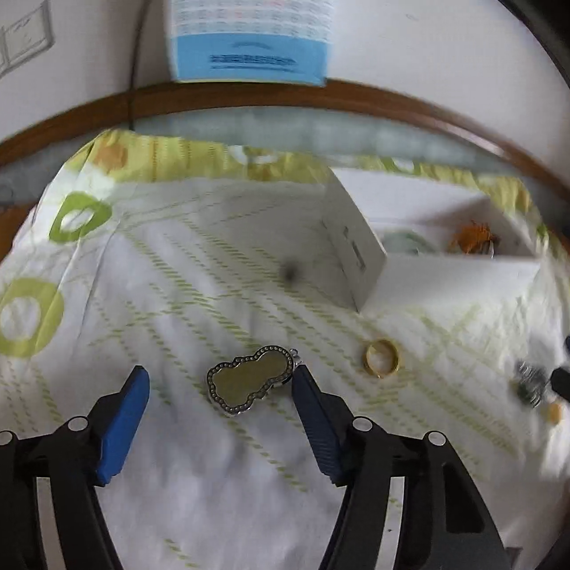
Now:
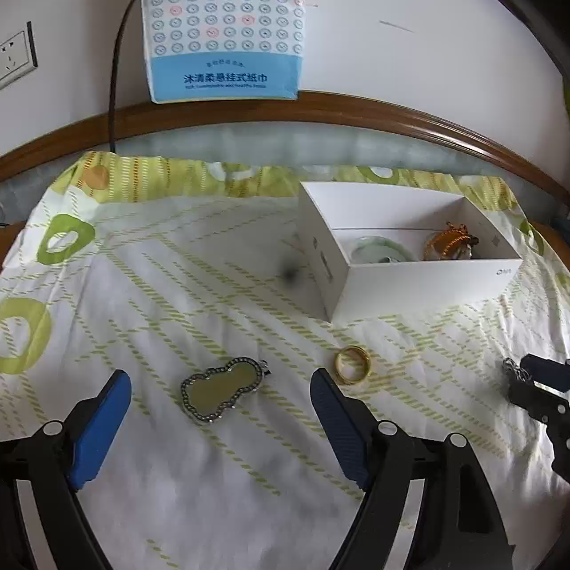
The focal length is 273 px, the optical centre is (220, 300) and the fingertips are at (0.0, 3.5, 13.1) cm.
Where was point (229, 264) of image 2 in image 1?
[254, 248]
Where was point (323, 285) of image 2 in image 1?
[352, 275]
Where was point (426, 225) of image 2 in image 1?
[450, 221]
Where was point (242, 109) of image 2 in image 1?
[266, 93]
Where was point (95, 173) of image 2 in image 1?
[112, 151]
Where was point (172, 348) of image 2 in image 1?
[196, 334]
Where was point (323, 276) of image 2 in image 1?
[353, 265]
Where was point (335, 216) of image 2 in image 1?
[366, 205]
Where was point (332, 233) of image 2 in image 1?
[366, 221]
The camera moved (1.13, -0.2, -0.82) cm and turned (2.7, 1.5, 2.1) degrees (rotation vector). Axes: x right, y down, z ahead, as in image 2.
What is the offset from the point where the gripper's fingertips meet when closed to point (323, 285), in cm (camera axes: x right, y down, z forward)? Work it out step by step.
In image 1: (352, 275)
Lens distortion: too large to triangulate
Depth ≈ 16.2 cm
Right of the camera ≈ 6.4 cm
Down from the camera ≈ -0.9 cm
From the fingertips = (right, down, depth) - fingertips = (6.4, -0.9, 16.2) - (0.0, 3.5, 13.1) = (6.4, -4.4, 3.1) cm
Between the fingers? no
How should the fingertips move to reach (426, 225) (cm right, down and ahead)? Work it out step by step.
In image 1: (450, 221)
Lens distortion: too large to triangulate
Depth ≈ 20.1 cm
Right of the camera ≈ 19.8 cm
Down from the camera ≈ -7.2 cm
From the fingertips = (right, down, depth) - fingertips = (19.8, -7.2, 20.1) - (0.0, 3.5, 13.1) = (19.8, -10.7, 7.0) cm
Between the fingers? no
